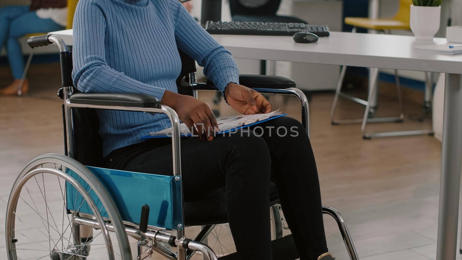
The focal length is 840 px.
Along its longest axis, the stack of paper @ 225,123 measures 1.2 ft.
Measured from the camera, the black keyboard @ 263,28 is 10.2 ft away.
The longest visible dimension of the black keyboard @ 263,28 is 1.5 ft.
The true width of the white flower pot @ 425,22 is 0.3 ft.
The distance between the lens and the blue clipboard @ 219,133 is 6.8 ft.
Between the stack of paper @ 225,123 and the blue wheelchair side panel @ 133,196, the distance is 1.0 ft.
